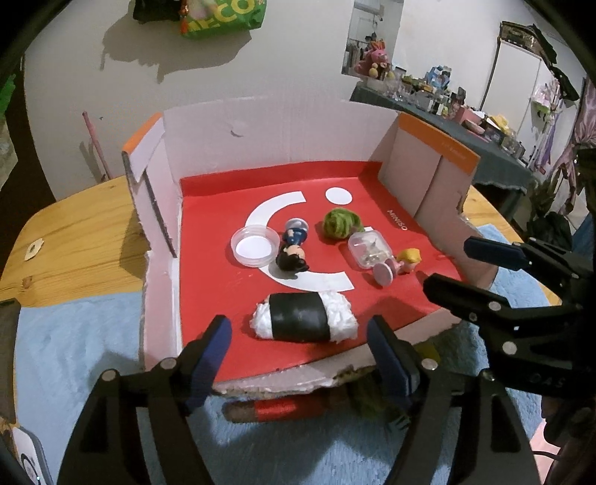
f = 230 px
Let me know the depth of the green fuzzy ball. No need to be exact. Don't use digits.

twenty centimetres

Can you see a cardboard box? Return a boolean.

true

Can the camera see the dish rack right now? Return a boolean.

false

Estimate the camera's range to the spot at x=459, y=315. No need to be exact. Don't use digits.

ten centimetres

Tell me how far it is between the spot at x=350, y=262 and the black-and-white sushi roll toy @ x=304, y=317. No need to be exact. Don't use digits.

eight centimetres

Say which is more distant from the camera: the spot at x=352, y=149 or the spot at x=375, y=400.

the spot at x=352, y=149

